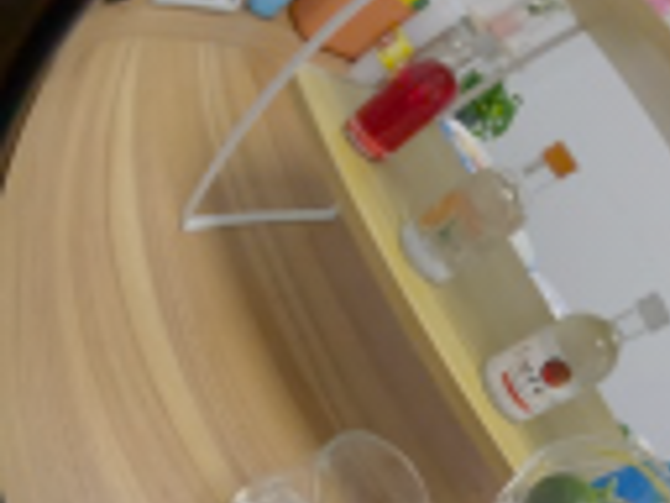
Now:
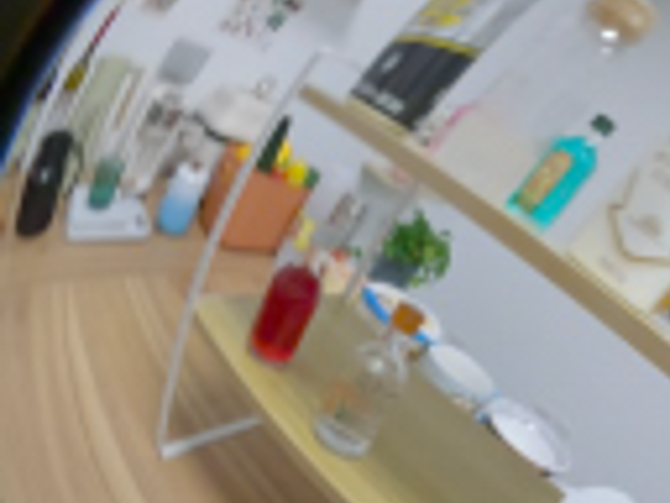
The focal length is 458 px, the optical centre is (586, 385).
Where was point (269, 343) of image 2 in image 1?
[375, 134]
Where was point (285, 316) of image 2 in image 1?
[407, 111]
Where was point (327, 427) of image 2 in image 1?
[419, 239]
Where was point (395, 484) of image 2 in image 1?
[465, 325]
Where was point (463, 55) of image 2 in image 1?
out of view
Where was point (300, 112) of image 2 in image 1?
out of view
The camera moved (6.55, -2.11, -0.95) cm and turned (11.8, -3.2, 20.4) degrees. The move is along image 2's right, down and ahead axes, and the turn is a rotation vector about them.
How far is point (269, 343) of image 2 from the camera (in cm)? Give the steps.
In image 1: (375, 134)
Lens distortion: too large to triangulate
Depth by eye ≈ 24.3 cm
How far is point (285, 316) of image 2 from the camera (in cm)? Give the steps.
In image 1: (407, 111)
Lens distortion: too large to triangulate
Depth by eye ≈ 23.8 cm
